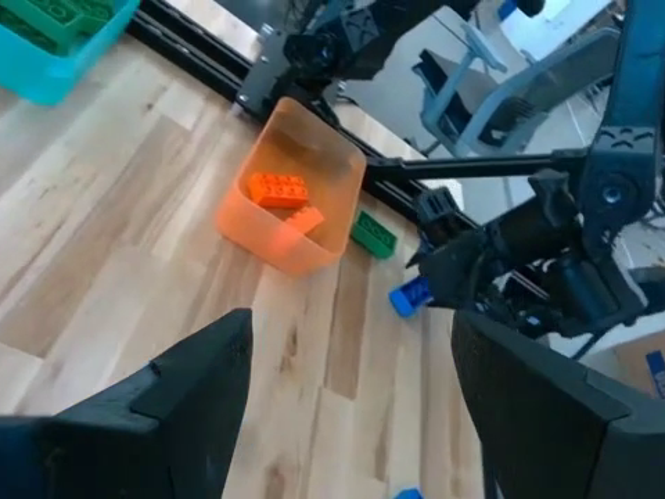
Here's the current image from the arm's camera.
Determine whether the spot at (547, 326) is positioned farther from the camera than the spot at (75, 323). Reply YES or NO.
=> YES.
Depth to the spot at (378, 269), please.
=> About 22.5 inches.
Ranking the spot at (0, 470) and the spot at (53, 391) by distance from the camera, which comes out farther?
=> The spot at (53, 391).
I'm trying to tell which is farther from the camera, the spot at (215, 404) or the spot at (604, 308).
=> The spot at (604, 308).
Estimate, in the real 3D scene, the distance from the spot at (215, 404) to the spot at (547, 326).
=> About 18.5 inches.
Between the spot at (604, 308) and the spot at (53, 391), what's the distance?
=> About 18.2 inches.
